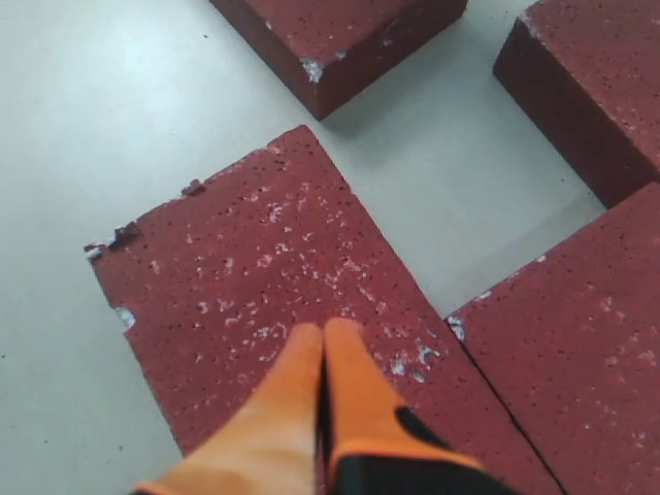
Please say if the flecked brick @ (273, 248) is on the left or right of the tool. Answer in JSON.
Answer: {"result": "left"}
How far forward must the end effector still travel before its fingertips draw even with the flecked brick @ (273, 248), in centimetres? Answer in JSON.
Answer: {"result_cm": 11.0}
